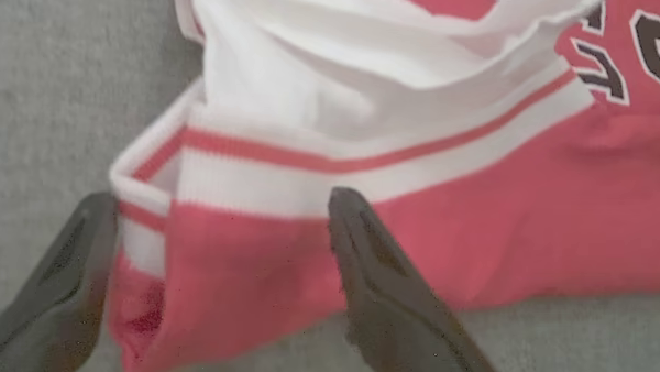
**How much farther than the point at (413,305) is the point at (658,137) from the camera?**
12.5 cm behind.

**For this image, determine the depth of the rumpled sleeve @ (350,37).**
It's about 14.3 cm away.

**Quick one: depth of the point at (64,349)?**
7.1 cm from the camera.

**Depth check: which is nearer the camera, the point at (132,220) or the point at (22,18)?**
The point at (132,220), by the look of it.

**How much distance separates the camera from the point at (428,210)?**
15.3 cm or so.

**Camera distance of the point at (131,34)?**
Estimated at 13.8 cm.

